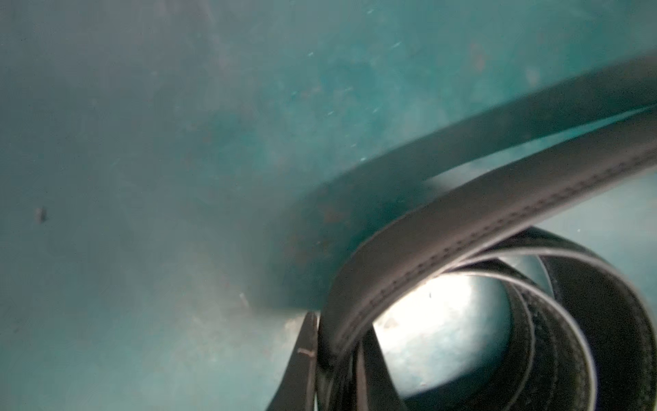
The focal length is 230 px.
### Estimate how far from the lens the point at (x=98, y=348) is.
11.5 centimetres

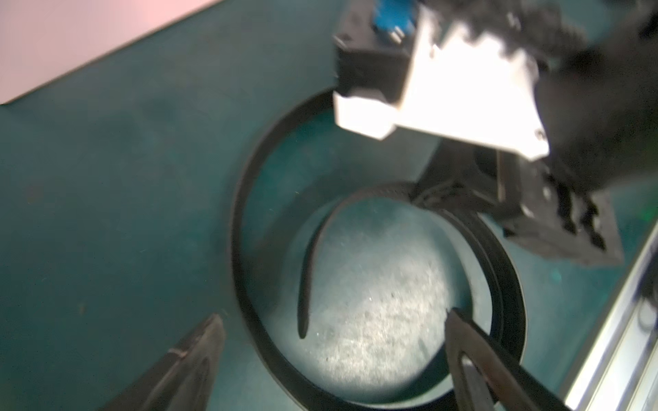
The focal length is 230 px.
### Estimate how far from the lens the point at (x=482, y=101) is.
9.2 centimetres

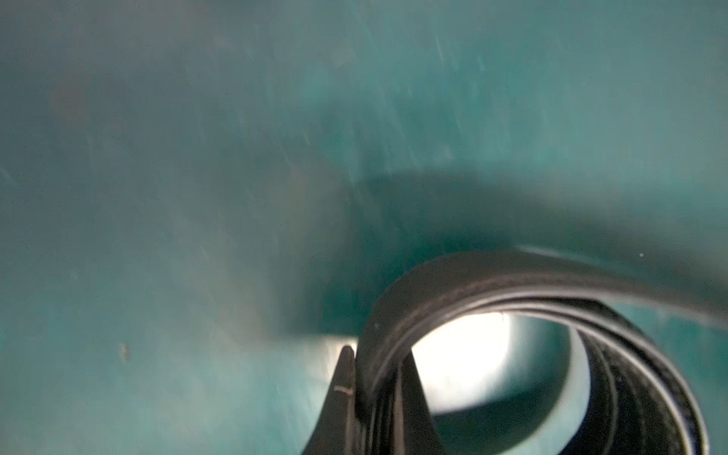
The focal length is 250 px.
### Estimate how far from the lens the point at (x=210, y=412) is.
11.5 centimetres

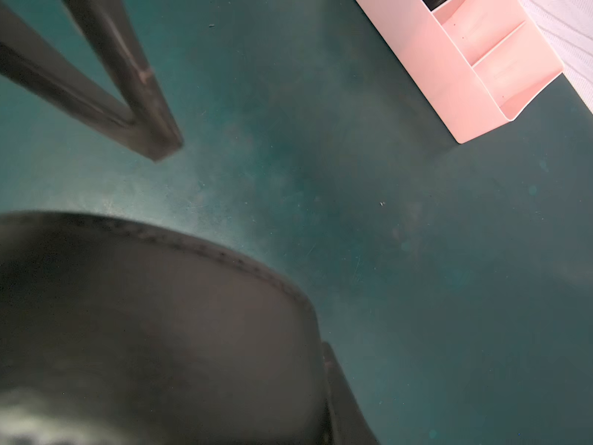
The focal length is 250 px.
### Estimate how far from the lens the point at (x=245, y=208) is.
29.3 centimetres

